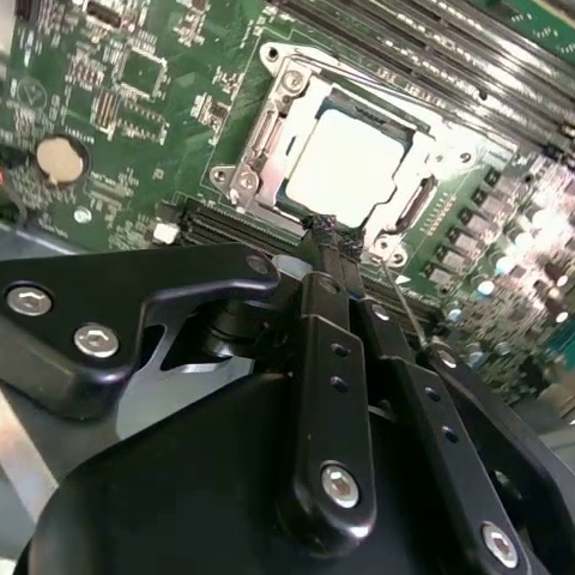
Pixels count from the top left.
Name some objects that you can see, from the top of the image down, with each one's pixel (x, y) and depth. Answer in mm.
1. black memory slot: [437, 54]; 186 mm
2. black memory slot: [410, 73]; 190 mm
3. black memory slot: [201, 225]; 225 mm

